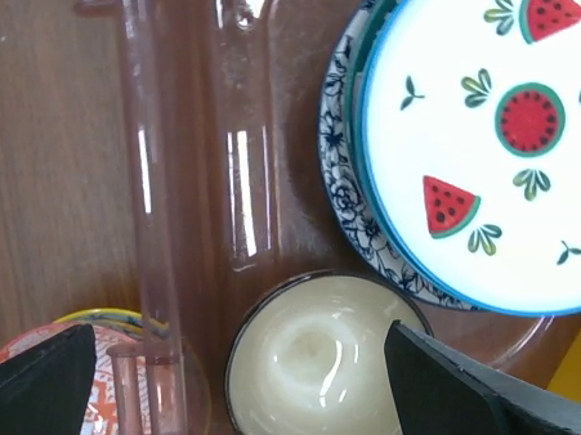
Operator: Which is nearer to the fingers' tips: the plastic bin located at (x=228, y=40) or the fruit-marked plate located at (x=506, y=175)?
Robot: fruit-marked plate
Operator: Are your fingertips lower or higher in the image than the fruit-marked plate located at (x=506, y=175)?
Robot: lower
